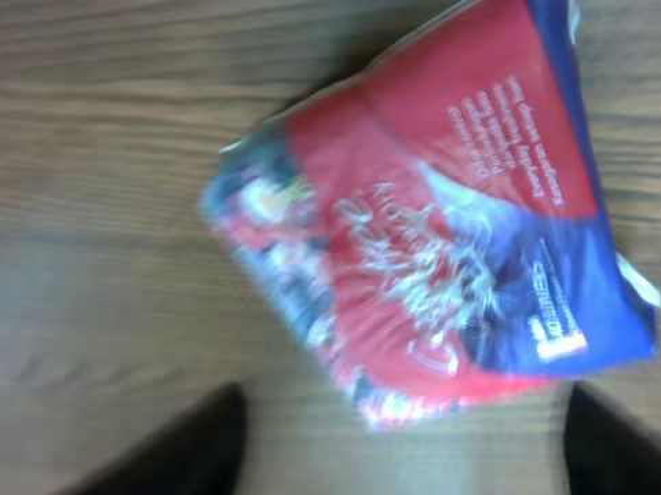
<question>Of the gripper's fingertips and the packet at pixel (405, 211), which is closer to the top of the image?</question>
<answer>The packet at pixel (405, 211) is closer to the top edge than the gripper's fingertips.</answer>
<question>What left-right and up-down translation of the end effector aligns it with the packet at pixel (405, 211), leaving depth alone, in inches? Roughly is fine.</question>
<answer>Right by 0 inches, then up by 1 inch.</answer>
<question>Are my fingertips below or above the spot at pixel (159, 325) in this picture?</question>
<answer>The fingertips appear below the spot at pixel (159, 325) in the picture.</answer>
